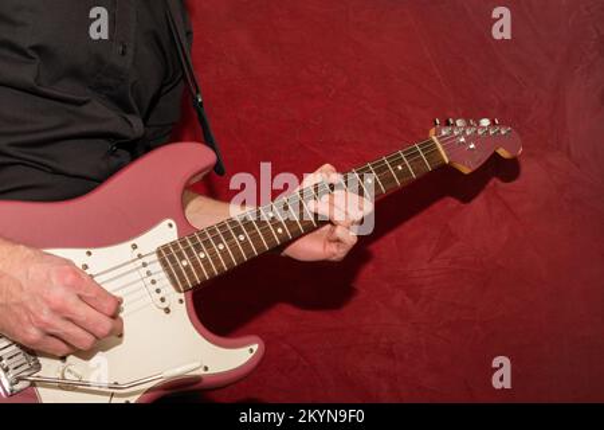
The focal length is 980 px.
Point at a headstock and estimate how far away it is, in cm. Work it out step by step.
Location: (475, 141)
Endpoints: (431, 135), (521, 143)
Size in pixels = √((521 - 431)² + (143 - 135)²) = 90 px
Actual size ≈ 12.6 cm
Depth = focal length · actual size / size in pixels = 980 · 12.6 / 90 = 137.2 cm
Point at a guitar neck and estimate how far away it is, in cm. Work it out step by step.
Location: (286, 219)
Endpoints: (165, 270), (439, 149)
Size in pixels = √((439 - 165)² + (270 - 149)²) = 300 px
Actual size ≈ 39.1 cm
Depth = focal length · actual size / size in pixels = 980 · 39.1 / 300 = 127.7 cm
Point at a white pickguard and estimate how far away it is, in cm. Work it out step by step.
Location: (141, 323)
Endpoints: (101, 401), (173, 223)
Size in pixels = √((173 - 101)² + (401 - 223)²) = 192 px
Actual size ≈ 23.7 cm
Depth = focal length · actual size / size in pixels = 980 · 23.7 / 192 = 121.0 cm
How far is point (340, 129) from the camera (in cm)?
152.1
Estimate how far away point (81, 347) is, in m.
1.153
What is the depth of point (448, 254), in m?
1.539
